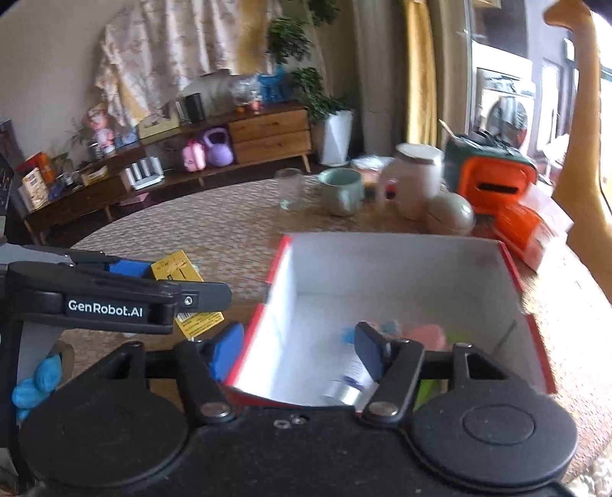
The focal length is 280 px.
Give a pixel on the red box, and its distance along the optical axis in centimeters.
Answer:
(401,260), 33.8 centimeters

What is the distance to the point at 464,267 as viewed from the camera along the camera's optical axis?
1.052 ft

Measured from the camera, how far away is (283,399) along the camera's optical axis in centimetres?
29.2

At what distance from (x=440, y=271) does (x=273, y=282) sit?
8.33 inches

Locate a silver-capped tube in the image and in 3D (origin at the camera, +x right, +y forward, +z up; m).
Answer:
[347, 387], at (0.046, 0.258, -0.123)

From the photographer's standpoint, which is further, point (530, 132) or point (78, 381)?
point (530, 132)

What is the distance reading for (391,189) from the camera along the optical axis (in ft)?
1.719

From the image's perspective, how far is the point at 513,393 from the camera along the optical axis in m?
0.052

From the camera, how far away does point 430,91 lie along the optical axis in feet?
4.382

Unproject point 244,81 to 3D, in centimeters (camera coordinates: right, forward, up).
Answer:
(-36.1, 156.7, 117.1)

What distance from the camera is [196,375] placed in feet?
0.226

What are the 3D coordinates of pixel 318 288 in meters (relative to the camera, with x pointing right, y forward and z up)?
(0.025, 0.395, -0.038)

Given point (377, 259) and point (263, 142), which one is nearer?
point (377, 259)

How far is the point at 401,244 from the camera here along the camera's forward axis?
12.79 inches

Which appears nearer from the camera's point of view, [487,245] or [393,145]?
[487,245]

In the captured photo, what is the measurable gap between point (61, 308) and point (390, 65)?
6.182ft

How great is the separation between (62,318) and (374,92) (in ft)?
6.329

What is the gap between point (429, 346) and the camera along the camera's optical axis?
261mm

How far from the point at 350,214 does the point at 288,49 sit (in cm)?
152.1
